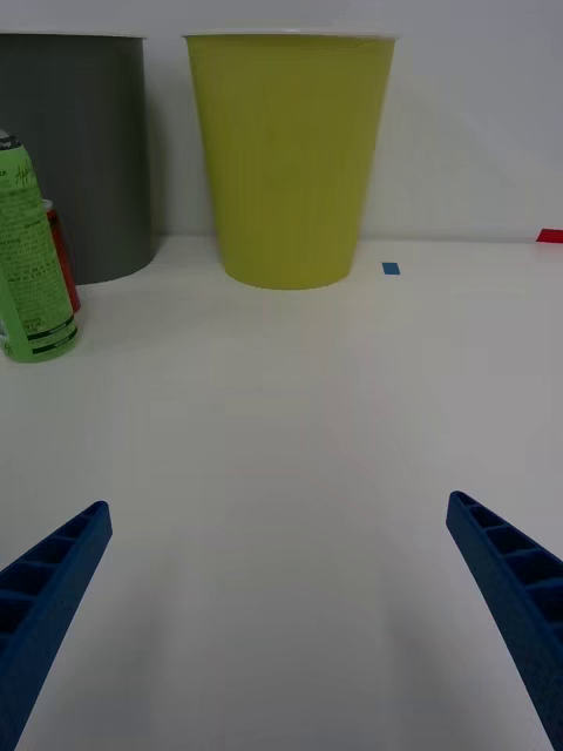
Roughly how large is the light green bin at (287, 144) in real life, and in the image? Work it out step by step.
Actual size ≈ 22.8 cm
Edges: (290, 34), (290, 288)
Apparent size = 288 - 34 = 254 px
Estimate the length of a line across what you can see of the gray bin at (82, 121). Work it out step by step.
Actual size ≈ 22.6 cm
Edges: (68, 37), (81, 281)
Apparent size = √((81 - 68)² + (281 - 37)²) = 244 px
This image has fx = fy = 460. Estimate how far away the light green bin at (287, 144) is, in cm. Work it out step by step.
Distance = focal length × actual size / apparent size = 460 × 22.8 / 254 = 41.3 cm
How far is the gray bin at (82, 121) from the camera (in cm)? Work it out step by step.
Distance = focal length × actual size / apparent size = 460 × 22.6 / 244 = 42.6 cm
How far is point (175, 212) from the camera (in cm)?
64.2
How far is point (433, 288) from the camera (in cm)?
52.0
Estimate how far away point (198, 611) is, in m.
0.218
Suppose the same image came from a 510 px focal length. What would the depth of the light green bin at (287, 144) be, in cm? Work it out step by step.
Distance = focal length × actual size / apparent size = 510 × 22.8 / 254 = 45.8 cm
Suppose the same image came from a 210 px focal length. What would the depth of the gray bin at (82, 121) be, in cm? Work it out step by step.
Distance = focal length × actual size / apparent size = 210 × 22.6 / 244 = 19.5 cm
